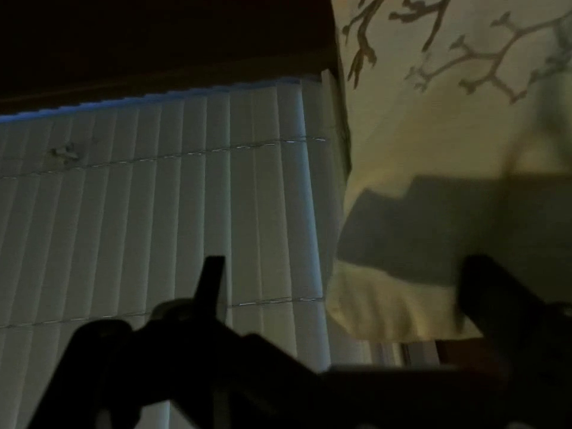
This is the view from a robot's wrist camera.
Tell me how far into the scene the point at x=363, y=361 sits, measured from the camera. Around 26.2 in
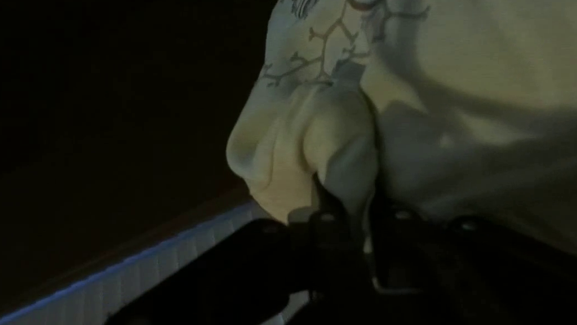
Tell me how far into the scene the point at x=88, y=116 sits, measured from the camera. Around 44.3 in
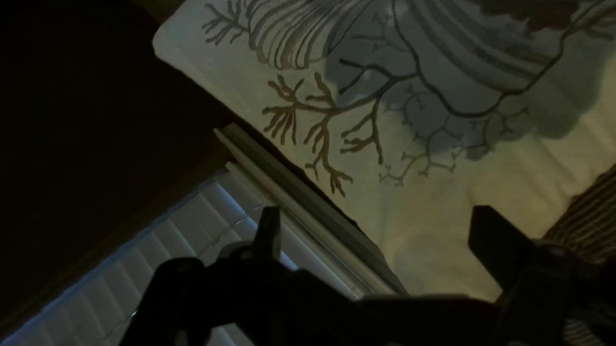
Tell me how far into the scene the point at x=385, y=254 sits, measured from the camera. Around 10.6 in
